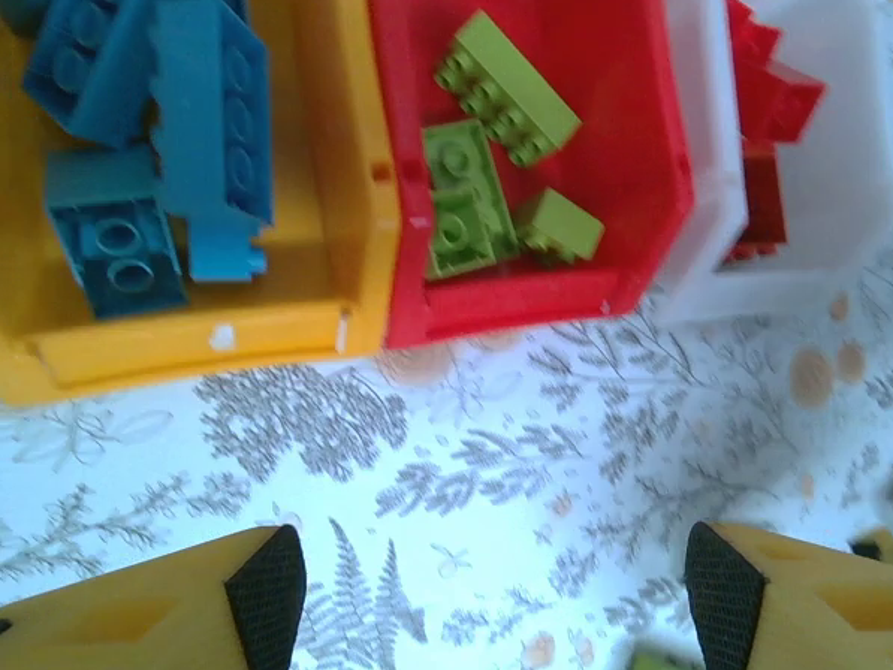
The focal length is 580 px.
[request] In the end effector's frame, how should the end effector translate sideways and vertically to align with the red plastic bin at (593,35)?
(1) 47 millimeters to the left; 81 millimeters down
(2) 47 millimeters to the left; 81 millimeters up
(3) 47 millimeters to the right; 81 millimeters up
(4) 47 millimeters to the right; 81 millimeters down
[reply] (3)
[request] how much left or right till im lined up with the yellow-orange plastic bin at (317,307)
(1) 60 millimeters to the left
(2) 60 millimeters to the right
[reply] (1)
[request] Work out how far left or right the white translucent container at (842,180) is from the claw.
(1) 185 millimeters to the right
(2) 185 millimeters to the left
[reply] (1)
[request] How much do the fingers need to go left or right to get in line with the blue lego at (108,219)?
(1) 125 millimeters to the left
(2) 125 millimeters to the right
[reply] (1)
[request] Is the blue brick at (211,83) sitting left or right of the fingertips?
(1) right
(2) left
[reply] (2)
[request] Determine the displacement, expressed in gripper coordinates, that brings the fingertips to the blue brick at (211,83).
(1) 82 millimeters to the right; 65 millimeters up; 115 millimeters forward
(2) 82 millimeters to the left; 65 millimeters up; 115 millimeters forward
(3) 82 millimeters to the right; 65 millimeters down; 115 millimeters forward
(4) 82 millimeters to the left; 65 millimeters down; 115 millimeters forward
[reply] (2)
